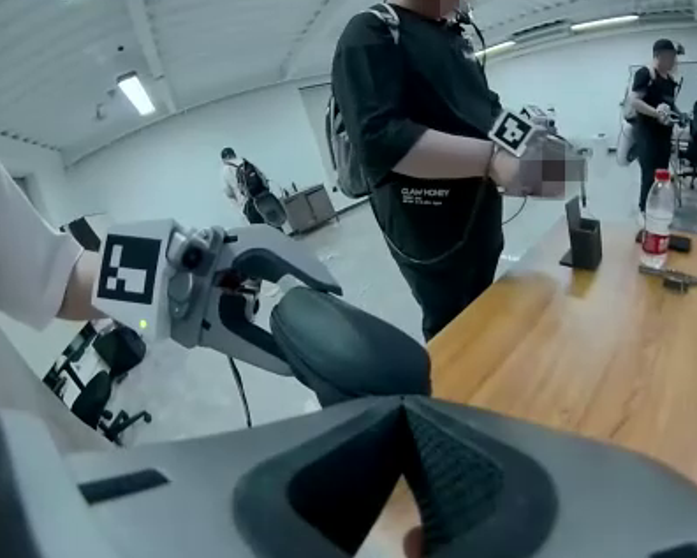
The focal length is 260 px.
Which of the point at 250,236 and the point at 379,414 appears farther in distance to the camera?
the point at 250,236

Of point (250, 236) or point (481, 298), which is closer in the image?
point (250, 236)

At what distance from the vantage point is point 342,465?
71mm

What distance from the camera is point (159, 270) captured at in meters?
0.20

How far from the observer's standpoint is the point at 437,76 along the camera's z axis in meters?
0.47

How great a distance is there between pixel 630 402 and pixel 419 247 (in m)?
0.57

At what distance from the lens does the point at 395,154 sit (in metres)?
0.48

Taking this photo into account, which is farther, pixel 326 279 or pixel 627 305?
pixel 627 305

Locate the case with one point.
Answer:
(349, 345)

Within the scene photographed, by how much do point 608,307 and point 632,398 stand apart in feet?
0.71

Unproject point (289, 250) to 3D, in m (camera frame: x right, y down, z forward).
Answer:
(-0.048, -0.023, 0.218)

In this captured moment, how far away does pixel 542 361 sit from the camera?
35.5 cm

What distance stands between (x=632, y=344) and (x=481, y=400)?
0.29 m

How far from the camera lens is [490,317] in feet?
1.61

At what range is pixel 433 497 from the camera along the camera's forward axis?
0.257 feet

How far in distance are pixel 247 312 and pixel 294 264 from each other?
8.2cm

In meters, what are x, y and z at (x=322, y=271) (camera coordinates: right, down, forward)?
(-0.020, -0.006, 0.213)

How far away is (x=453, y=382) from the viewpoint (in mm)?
405
